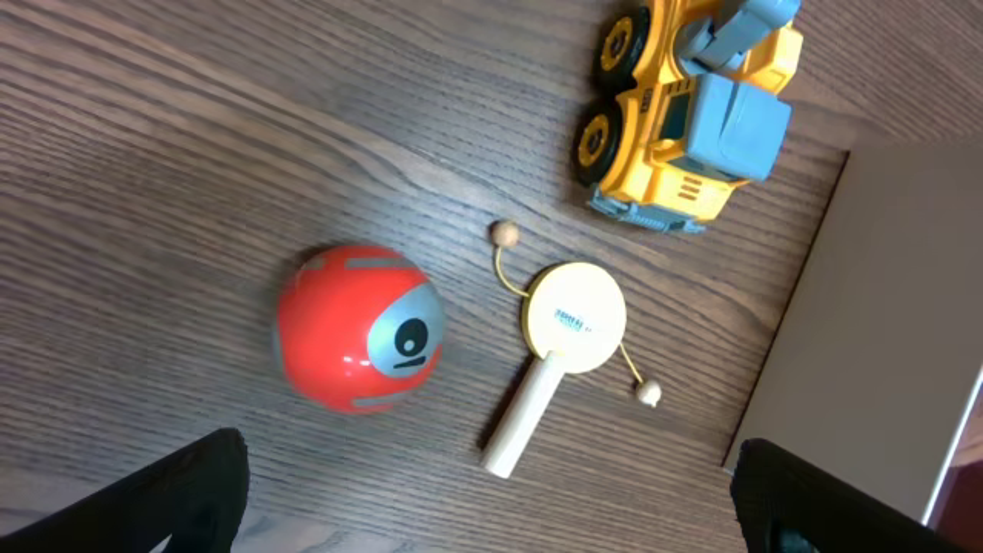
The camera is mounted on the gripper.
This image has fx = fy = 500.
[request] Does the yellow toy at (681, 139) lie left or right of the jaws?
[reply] right
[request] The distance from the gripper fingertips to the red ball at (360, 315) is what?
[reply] approximately 2.9 in
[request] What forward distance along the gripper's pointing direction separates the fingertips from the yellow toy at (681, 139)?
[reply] approximately 4.3 in
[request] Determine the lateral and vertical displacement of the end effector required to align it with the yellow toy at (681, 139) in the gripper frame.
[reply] 2.6 in to the right, 1.5 in up
